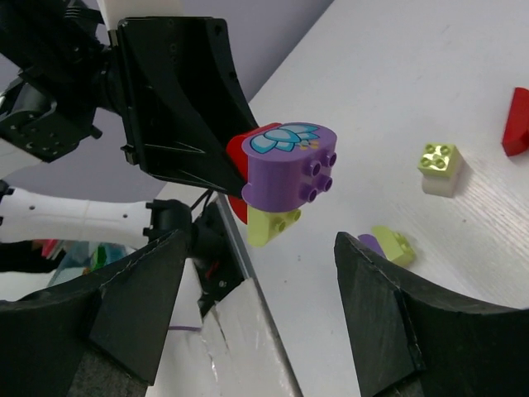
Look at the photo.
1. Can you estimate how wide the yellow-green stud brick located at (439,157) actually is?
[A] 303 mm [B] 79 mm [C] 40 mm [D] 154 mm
C
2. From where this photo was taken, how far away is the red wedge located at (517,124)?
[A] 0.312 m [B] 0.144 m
A
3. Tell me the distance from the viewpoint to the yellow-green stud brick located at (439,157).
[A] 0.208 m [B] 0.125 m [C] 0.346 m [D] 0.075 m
C
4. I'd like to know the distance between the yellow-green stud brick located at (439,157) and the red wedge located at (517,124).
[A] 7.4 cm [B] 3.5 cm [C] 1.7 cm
A
